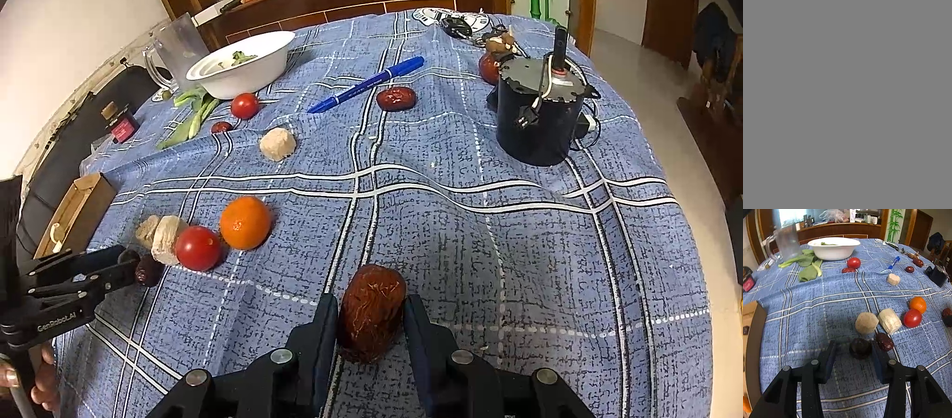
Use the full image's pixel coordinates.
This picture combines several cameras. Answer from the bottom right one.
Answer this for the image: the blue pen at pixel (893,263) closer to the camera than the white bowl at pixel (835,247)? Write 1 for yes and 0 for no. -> 0
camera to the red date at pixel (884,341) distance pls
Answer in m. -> 0.111 m
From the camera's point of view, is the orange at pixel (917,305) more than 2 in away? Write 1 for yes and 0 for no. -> 1
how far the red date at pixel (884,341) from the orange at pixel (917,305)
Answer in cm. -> 9.2 cm
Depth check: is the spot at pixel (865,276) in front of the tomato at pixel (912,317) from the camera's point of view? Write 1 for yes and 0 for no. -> 0
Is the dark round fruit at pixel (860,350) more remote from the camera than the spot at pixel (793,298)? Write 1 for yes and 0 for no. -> 0
